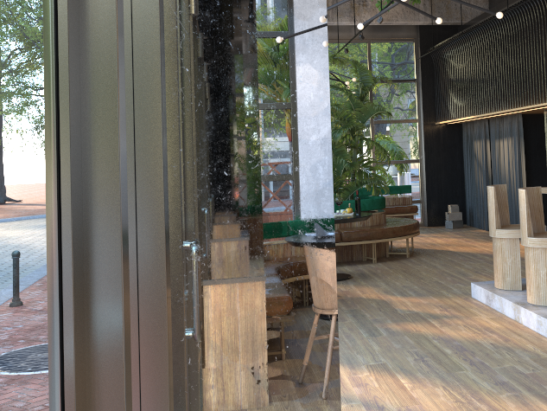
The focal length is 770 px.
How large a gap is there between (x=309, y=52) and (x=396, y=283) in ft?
23.6

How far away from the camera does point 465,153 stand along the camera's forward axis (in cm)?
1473

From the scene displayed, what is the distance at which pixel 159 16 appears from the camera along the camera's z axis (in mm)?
1715

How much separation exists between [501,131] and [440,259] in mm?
3347

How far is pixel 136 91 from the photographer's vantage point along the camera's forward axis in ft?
5.65

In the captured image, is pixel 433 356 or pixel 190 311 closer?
pixel 190 311

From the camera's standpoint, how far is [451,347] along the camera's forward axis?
5.77 meters

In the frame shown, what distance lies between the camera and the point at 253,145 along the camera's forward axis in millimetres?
1810

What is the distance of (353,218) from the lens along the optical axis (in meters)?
8.90

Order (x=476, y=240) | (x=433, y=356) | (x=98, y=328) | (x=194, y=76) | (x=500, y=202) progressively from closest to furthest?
(x=98, y=328) < (x=194, y=76) < (x=433, y=356) < (x=500, y=202) < (x=476, y=240)

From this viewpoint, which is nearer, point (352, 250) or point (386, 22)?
point (352, 250)

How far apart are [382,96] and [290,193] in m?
13.6

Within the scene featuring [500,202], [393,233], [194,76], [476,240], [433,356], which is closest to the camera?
[194,76]

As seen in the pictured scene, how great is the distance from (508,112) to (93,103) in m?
10.8

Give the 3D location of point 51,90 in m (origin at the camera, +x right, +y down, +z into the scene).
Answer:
(-0.25, -0.13, 0.90)

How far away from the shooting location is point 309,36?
1.80 meters

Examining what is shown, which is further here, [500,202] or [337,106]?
[337,106]

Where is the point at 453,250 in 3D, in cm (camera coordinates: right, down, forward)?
(266, 68, 1129)

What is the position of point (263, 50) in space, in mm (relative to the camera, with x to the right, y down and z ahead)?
(-27, -362, 1800)

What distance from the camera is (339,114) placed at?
1167 centimetres

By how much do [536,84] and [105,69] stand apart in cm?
989

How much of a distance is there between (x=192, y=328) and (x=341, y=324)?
5.16 meters

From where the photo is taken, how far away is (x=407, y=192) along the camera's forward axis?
15.1m
